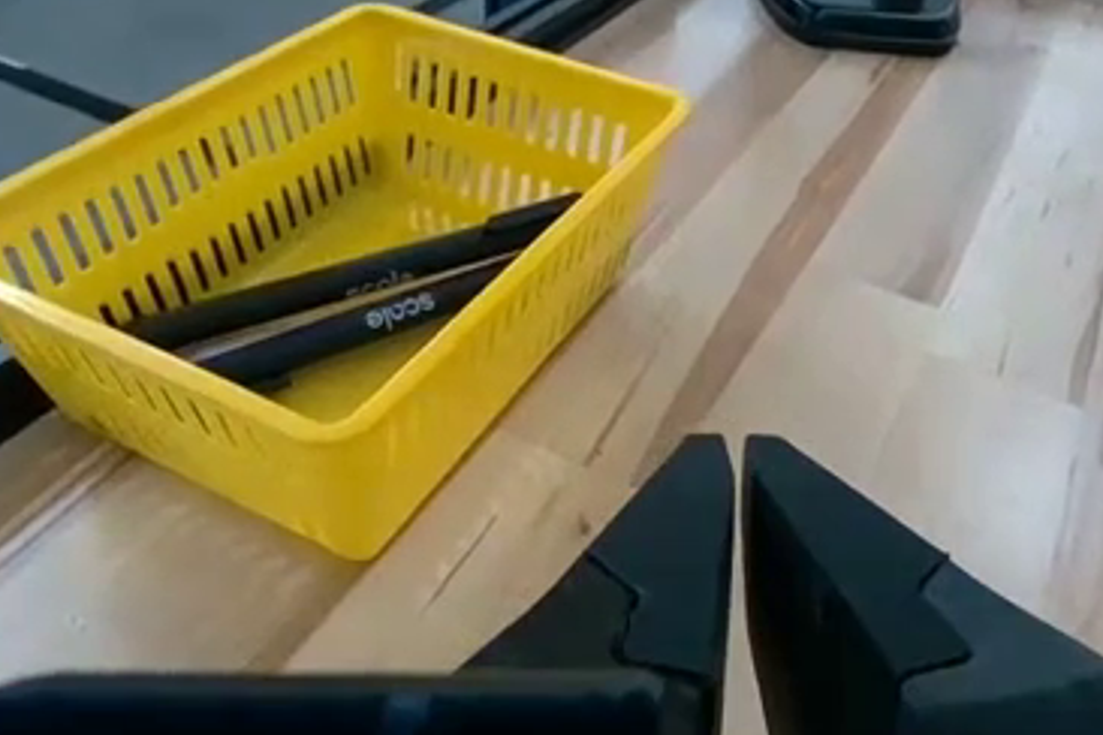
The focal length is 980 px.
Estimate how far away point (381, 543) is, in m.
0.21
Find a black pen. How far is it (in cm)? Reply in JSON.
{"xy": [384, 272], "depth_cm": 25.6}
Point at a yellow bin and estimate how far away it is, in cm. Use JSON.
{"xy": [402, 125], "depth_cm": 30.9}
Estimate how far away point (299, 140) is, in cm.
28.1
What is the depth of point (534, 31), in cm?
39.5
